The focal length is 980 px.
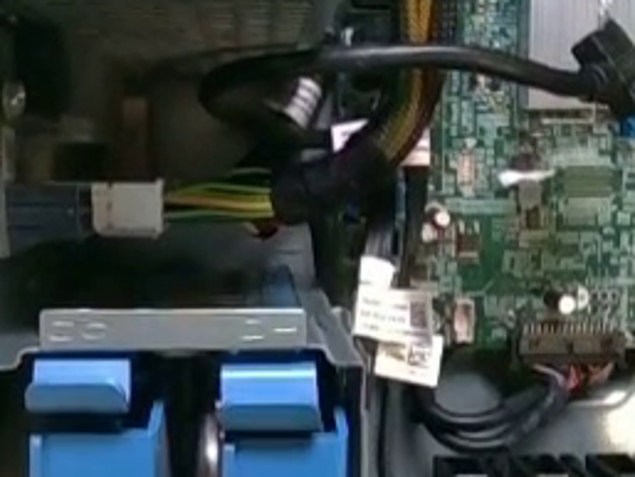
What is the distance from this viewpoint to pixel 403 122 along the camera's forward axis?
221 millimetres

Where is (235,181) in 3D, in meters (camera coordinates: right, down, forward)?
(-0.019, -0.013, 0.226)

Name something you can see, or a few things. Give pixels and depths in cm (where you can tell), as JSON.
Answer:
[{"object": "black cable", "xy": [450, 60]}, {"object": "drive cage", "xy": [179, 329], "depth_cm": 15.7}]

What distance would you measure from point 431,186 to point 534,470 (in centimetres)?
9.1

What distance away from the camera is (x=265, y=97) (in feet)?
0.960

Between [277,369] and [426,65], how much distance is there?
0.269 feet

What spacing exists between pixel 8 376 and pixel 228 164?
143mm

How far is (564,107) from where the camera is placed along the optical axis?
0.962ft

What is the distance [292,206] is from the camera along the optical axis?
0.227 metres

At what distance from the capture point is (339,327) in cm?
19.5

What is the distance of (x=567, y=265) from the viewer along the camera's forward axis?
300mm

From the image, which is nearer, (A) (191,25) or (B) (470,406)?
(A) (191,25)

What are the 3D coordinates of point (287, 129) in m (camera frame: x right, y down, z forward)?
(-0.009, -0.032, 0.288)

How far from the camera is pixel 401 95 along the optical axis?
8.66 inches

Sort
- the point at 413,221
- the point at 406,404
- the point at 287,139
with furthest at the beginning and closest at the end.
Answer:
the point at 406,404, the point at 287,139, the point at 413,221

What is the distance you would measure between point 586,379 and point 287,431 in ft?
0.547

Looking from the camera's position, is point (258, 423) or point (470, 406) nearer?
point (258, 423)

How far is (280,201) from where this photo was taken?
22.7 cm
